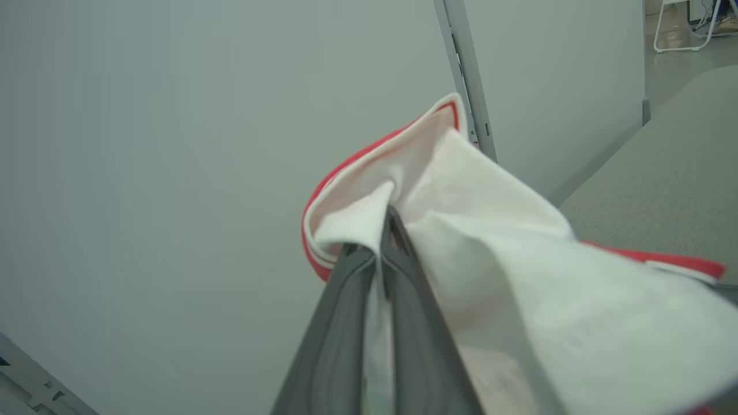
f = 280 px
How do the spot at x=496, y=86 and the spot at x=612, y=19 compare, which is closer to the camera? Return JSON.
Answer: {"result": "spot at x=496, y=86"}
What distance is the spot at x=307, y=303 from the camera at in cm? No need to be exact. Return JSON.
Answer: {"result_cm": 60}
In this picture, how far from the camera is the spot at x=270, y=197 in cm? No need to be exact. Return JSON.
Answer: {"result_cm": 52}
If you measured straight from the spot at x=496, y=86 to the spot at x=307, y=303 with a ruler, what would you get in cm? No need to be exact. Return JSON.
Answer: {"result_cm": 72}
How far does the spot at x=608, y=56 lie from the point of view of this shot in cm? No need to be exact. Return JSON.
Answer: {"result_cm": 95}
